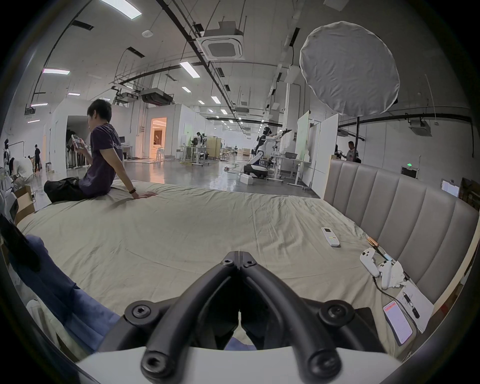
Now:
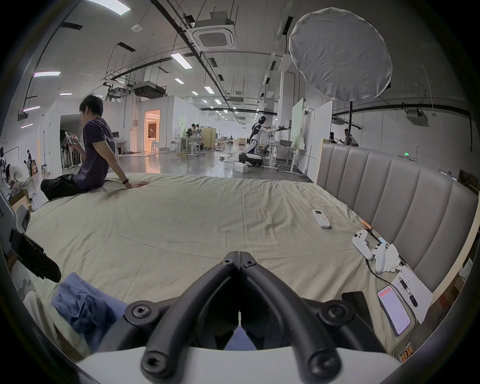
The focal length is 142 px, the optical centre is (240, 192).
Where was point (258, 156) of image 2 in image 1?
[263, 167]
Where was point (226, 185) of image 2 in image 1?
[235, 200]
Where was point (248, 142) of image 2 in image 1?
[253, 153]
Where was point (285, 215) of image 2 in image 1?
[296, 234]
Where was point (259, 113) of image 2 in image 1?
[264, 124]
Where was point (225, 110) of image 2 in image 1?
[230, 120]
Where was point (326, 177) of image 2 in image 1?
[334, 193]
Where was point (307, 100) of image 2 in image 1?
[312, 112]
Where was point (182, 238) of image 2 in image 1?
[196, 257]
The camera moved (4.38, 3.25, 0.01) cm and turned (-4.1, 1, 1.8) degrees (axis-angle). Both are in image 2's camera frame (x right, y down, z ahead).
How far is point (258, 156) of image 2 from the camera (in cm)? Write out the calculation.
Match in image 1: (263, 167)
Lens distortion: small
With the camera's turn undone = (263, 167) rotated by (4.1, -1, -1.8) degrees = (260, 156)
Disparity in x = 260 - 258 = 2 px, too small to triangulate
Depth: about 406.0 cm
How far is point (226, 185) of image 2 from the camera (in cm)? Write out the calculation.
Match in image 1: (235, 200)
Lens distortion: small
With the camera's turn undone = (235, 200) rotated by (4.1, -1, -1.8) degrees = (233, 190)
Disparity in x = 233 - 226 = 7 px, too small to triangulate
Depth: about 87.3 cm
